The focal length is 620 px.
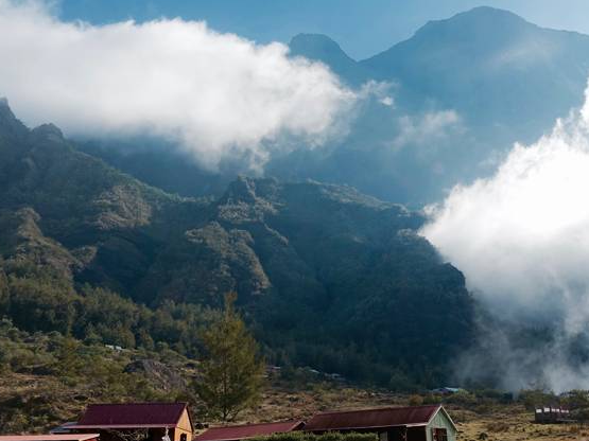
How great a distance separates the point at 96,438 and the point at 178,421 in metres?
6.71

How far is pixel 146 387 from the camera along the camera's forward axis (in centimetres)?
8048

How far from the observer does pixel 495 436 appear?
54.2 metres

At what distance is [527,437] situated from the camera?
50.5 metres

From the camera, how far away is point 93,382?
7940 cm

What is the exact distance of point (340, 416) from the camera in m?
41.5

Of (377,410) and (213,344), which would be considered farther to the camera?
(213,344)

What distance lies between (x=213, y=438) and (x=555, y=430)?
111 ft

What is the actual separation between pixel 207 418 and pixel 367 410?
28.1 meters

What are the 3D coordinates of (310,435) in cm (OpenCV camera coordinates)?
(89, 1163, 3310)

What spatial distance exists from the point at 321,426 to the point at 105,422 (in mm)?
14653

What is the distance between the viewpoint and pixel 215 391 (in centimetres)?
6010

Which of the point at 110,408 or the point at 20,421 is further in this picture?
the point at 20,421

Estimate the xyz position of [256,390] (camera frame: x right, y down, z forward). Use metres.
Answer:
(-3.70, 16.91, 60.99)

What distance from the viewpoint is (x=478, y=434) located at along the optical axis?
56.4 meters

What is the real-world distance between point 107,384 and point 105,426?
33.5m

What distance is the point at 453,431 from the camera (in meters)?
41.7

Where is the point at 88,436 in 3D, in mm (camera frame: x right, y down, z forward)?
(-12022, 12729, 36716)

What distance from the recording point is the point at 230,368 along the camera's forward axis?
198ft

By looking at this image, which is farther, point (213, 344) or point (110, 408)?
point (213, 344)

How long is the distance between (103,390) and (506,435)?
4412 centimetres
